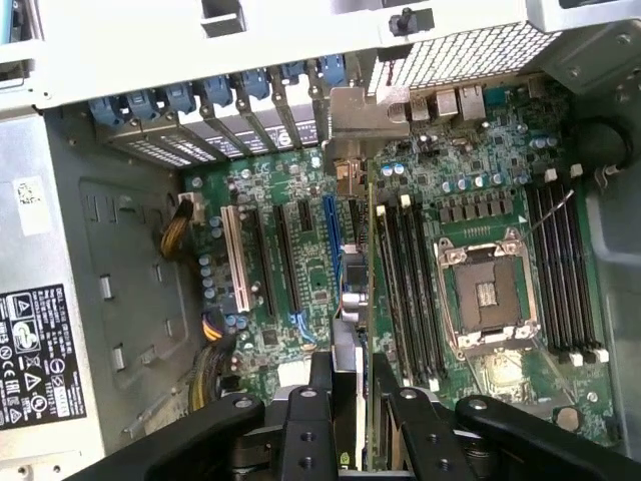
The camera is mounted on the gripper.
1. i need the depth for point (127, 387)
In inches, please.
8 inches
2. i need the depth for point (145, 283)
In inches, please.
10 inches
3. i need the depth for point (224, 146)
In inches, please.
11 inches
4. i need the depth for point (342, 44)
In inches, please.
7 inches
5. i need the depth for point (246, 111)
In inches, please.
9 inches
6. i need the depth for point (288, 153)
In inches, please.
13 inches
